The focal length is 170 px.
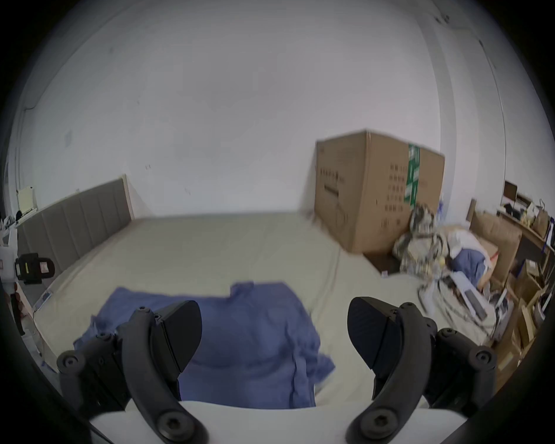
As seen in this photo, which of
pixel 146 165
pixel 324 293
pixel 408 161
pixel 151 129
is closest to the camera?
pixel 324 293

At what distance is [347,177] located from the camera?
0.678m

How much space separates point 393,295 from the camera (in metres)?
0.427

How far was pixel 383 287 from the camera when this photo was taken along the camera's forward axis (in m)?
0.466

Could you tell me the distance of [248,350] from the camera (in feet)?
0.979

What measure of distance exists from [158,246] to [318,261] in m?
0.757

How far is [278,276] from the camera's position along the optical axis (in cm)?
54.9

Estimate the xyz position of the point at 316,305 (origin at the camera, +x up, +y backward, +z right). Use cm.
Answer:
(-23.5, -42.8, 11.2)

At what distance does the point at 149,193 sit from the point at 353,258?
1448mm

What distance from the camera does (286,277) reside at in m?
0.543

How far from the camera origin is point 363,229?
2.070ft

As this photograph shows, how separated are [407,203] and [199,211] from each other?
1.296 metres

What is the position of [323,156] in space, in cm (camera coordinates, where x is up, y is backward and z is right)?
(40.6, -96.8, 28.4)

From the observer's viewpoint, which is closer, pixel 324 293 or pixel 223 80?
pixel 324 293

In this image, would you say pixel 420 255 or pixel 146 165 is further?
pixel 146 165

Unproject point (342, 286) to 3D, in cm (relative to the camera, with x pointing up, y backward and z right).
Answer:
(-21.1, -49.2, 21.1)

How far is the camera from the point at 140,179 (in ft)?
3.321

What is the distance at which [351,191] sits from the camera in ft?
2.129

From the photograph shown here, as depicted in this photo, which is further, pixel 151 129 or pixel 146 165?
pixel 146 165

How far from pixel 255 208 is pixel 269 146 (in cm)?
44.6

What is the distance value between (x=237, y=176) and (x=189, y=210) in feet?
1.483

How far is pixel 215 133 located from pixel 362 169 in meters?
0.926

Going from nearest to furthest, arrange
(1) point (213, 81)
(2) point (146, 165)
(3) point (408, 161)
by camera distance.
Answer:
(3) point (408, 161), (1) point (213, 81), (2) point (146, 165)
